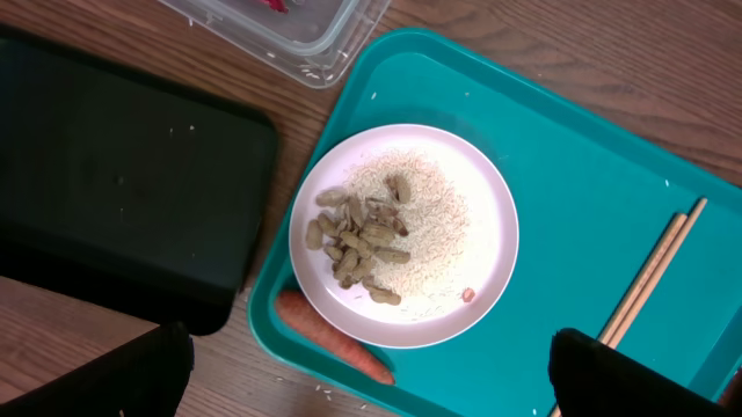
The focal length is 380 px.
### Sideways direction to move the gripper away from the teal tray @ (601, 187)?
left

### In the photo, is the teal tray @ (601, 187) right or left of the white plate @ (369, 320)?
right

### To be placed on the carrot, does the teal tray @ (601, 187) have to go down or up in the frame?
down

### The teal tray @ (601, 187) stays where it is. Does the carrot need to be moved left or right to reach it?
right

